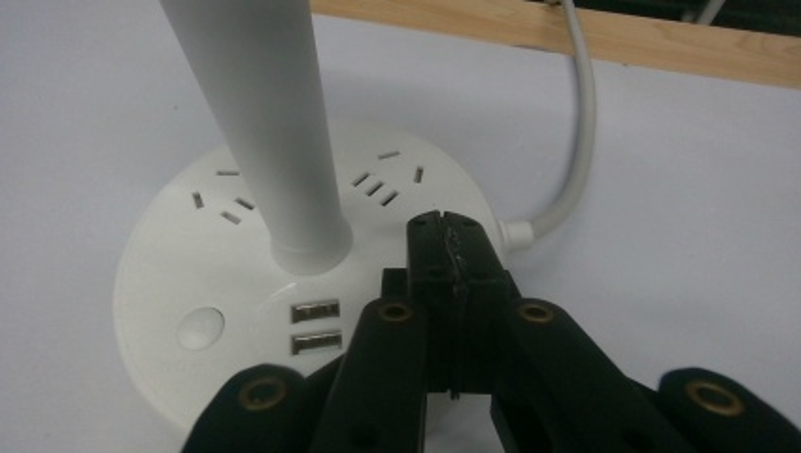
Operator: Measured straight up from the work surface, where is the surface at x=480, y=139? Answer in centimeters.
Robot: Approximately 0.0 centimetres
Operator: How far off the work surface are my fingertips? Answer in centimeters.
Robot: Approximately 3.9 centimetres
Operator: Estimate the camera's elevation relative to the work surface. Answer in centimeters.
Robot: Approximately 13.4 centimetres
